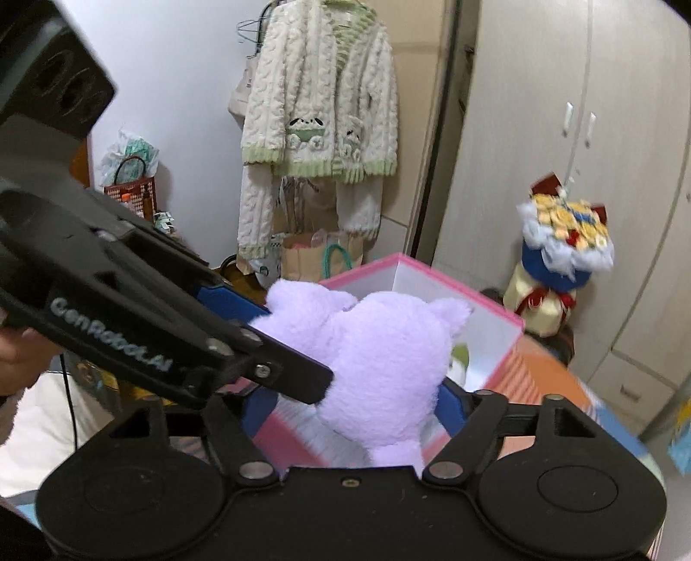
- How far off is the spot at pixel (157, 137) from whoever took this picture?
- Around 106.5cm.
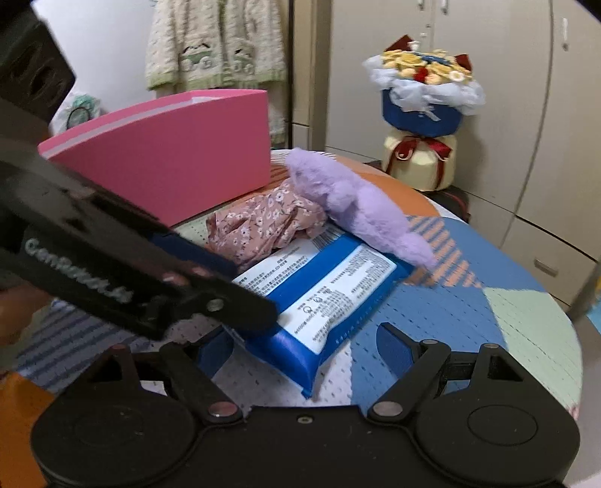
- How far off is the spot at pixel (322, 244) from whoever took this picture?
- Around 18.8cm.
